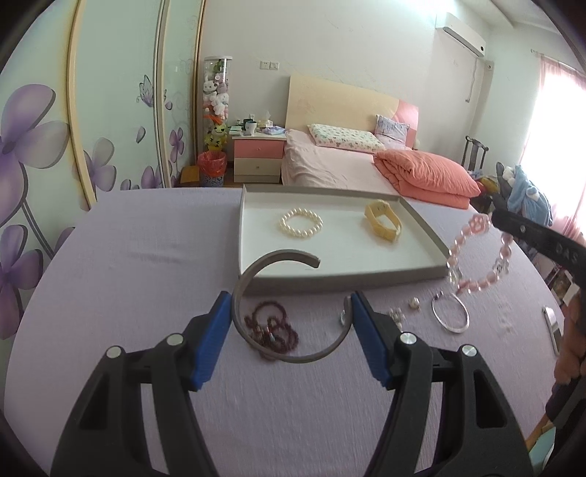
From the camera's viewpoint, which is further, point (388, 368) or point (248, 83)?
point (248, 83)

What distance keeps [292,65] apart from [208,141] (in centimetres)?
108.7

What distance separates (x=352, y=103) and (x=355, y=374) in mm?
2336

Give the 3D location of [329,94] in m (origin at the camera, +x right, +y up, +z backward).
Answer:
(0.364, 1.402, -1.832)

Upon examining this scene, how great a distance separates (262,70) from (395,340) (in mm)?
2282

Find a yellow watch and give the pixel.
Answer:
[383,220]

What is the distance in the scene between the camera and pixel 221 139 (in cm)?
183.8

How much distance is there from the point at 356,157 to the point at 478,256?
1.463 meters

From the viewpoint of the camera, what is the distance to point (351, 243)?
1.130 ft

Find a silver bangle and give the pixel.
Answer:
[451,314]

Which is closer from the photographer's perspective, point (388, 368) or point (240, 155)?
point (388, 368)

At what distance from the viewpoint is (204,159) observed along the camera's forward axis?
1.759m

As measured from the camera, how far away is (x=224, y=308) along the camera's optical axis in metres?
0.104

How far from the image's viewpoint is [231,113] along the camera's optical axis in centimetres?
188.1

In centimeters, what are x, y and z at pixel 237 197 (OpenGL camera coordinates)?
(-10.3, 8.0, -41.1)

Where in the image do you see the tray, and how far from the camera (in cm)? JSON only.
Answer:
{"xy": [421, 220], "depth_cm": 38.0}

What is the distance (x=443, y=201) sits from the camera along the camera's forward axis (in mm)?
1255

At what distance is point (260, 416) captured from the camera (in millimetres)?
148

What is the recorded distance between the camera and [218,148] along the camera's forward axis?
1.891 metres

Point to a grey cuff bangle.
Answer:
(256, 264)

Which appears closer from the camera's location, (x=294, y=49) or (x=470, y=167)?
(x=294, y=49)
